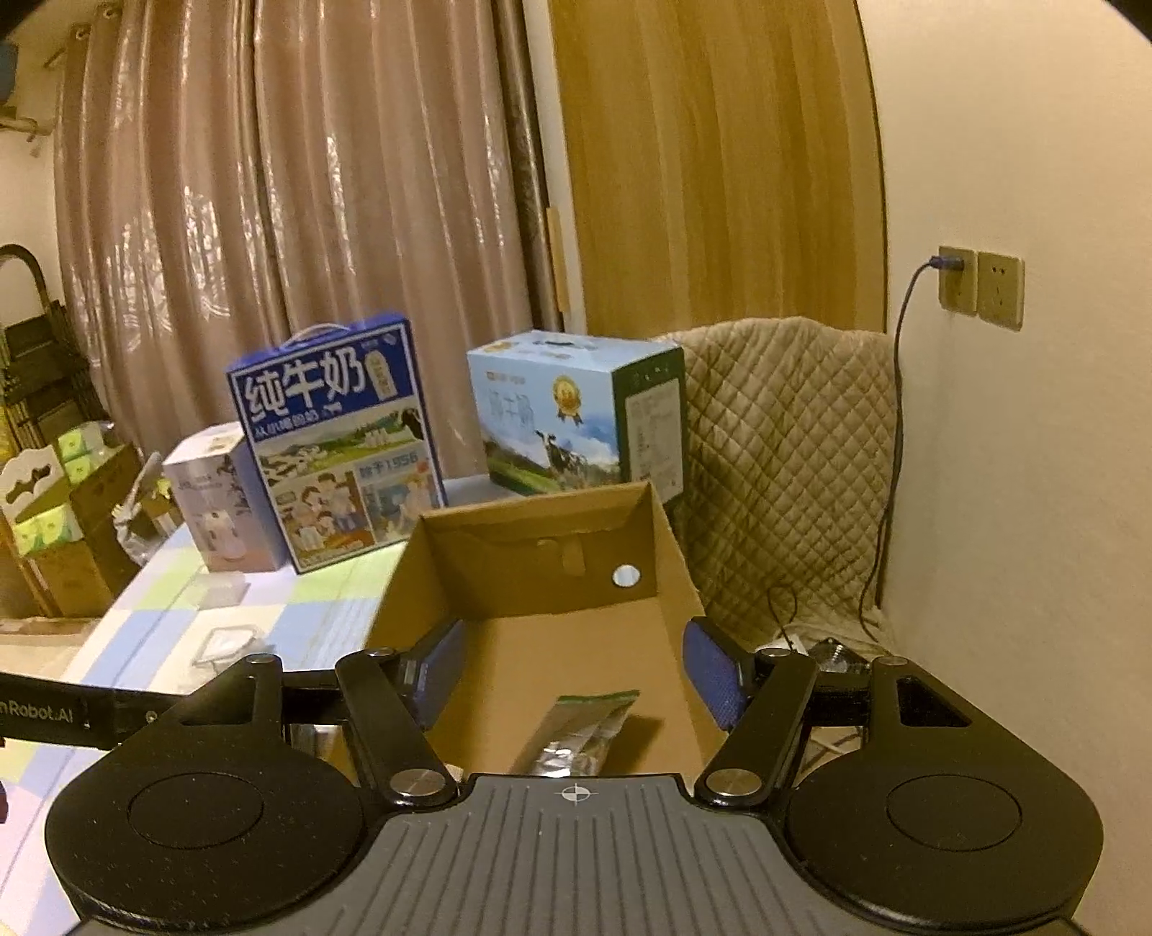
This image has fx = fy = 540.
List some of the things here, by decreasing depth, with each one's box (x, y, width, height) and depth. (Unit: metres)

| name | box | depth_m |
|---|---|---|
| beige quilted chair cover | [670, 318, 225, 337] | 0.749 |
| blue milk carton box | [468, 330, 217, 175] | 0.614 |
| white pink box | [163, 422, 126, 150] | 0.577 |
| blue milk carton box | [228, 314, 216, 258] | 0.576 |
| wall power socket | [937, 246, 41, 69] | 0.554 |
| open cardboard box | [368, 484, 355, 300] | 0.508 |
| wall power socket | [976, 252, 49, 79] | 0.465 |
| silver plastic packet | [509, 690, 130, 88] | 0.318 |

